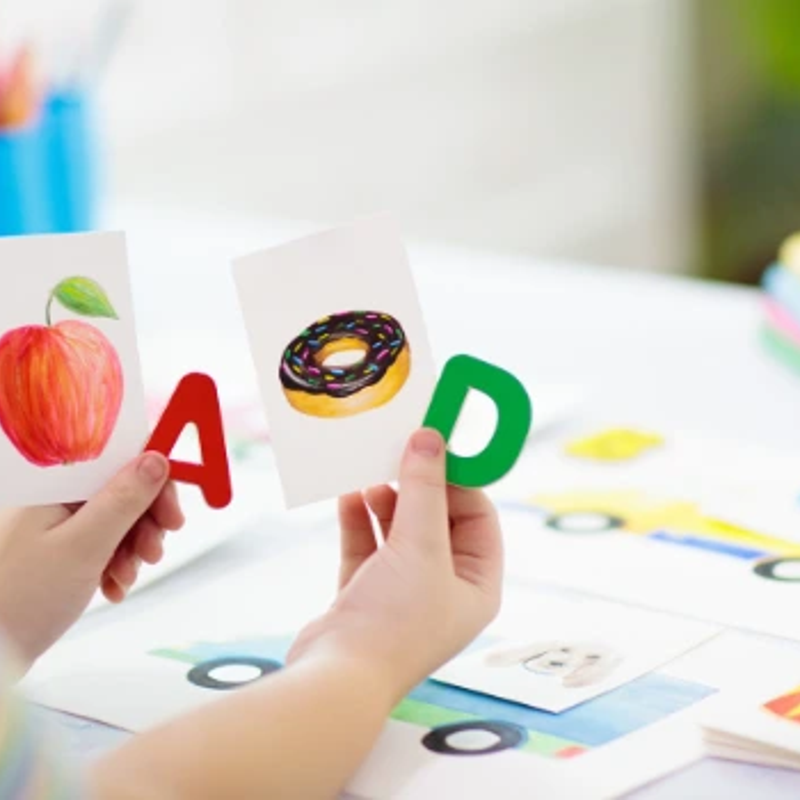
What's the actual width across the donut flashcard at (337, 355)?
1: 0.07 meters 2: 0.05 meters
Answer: 1
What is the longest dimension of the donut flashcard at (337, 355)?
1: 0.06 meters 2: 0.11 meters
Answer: 2
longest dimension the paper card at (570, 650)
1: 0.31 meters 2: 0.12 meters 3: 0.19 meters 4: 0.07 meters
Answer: 2
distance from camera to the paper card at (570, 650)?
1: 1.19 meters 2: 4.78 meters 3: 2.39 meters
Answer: 1
